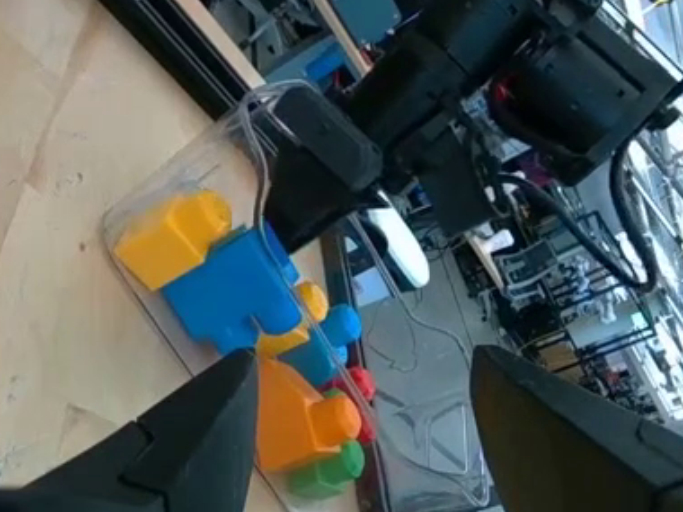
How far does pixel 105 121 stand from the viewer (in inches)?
13.82

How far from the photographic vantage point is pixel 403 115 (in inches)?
12.72

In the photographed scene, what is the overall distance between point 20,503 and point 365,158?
0.844 ft

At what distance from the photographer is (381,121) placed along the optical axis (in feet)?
1.06

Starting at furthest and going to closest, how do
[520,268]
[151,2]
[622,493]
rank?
[520,268]
[151,2]
[622,493]

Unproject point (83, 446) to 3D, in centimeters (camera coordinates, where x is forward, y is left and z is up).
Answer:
(23.0, 10.7, -7.9)

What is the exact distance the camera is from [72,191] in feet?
0.97

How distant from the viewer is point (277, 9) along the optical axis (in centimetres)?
371.8

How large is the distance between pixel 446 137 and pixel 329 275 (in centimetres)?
26.2

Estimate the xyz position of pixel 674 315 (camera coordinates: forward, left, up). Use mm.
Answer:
(4531, -2535, -456)

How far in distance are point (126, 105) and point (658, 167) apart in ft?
17.12

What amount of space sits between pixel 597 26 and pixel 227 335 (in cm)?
25.8

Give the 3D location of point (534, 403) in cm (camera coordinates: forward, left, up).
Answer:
(8.1, -2.6, -2.0)

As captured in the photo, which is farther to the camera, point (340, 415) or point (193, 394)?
point (340, 415)

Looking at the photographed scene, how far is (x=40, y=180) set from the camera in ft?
0.91

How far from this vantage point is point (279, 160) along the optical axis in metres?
0.29

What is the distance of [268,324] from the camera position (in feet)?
1.04

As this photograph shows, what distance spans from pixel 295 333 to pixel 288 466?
7.8 cm

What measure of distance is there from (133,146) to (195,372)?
0.15 m

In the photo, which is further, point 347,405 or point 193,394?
point 347,405

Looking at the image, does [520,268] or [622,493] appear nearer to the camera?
[622,493]

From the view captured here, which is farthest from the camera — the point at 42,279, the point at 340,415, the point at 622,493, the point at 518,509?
the point at 340,415

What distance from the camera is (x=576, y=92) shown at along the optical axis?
308mm
